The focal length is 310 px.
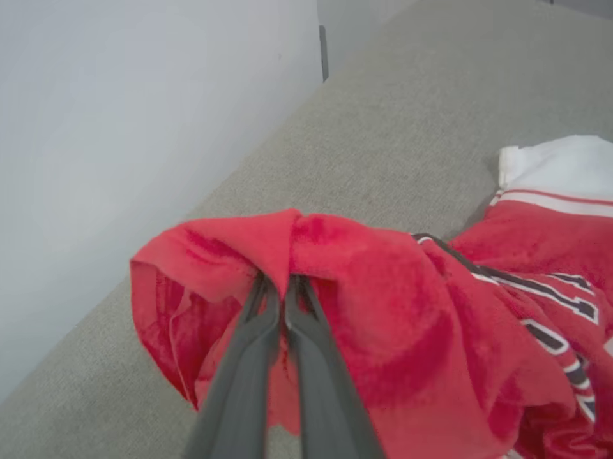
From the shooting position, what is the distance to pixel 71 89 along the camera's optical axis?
10.39 inches

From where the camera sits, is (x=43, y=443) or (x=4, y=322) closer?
(x=43, y=443)

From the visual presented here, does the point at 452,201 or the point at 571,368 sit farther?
the point at 452,201

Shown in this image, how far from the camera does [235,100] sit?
0.412m

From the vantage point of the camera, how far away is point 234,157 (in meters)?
0.470

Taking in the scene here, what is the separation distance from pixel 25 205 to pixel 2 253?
0.059m

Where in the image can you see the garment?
(391, 331)

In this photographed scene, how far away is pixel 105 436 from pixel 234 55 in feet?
1.309

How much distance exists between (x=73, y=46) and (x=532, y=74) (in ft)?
1.534

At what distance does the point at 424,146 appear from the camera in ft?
1.015

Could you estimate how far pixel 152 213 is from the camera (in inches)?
16.21

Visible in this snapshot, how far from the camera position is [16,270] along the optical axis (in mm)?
315

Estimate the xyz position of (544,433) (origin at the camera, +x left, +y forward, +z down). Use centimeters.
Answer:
(-12.7, 17.0, 10.9)

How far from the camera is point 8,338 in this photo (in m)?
0.349

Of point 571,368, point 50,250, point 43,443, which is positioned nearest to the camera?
point 571,368

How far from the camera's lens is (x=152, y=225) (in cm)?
42.2

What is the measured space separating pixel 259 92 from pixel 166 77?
0.143m

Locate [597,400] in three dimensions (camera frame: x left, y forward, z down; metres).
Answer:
(-0.151, 0.164, 0.088)
